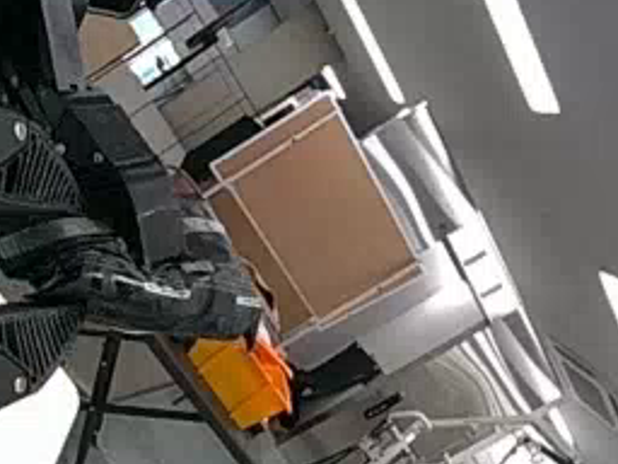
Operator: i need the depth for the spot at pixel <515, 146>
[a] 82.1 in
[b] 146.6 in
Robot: [b]
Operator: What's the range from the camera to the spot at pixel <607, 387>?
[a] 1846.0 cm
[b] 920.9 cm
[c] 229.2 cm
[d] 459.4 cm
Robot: [d]
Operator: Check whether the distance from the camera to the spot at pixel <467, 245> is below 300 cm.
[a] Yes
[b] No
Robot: [b]
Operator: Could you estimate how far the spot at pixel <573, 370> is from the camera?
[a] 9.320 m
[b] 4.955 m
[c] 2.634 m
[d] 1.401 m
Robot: [b]
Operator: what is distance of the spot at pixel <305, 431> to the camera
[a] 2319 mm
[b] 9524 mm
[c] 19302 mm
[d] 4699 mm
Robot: [d]
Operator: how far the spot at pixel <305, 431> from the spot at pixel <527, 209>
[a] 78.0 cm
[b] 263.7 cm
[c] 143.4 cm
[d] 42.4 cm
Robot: [b]
